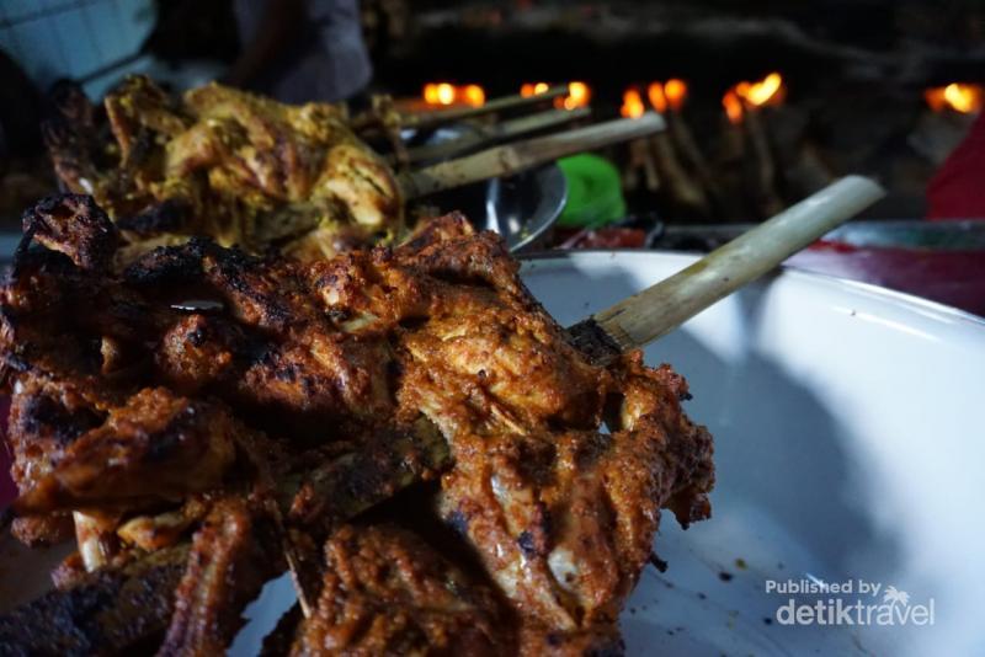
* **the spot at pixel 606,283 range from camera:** 61 cm.
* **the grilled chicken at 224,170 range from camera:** 71 cm.
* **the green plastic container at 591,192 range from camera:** 98 cm.
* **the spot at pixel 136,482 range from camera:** 40 cm.
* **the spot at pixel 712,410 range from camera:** 61 cm.
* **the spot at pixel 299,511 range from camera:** 43 cm.
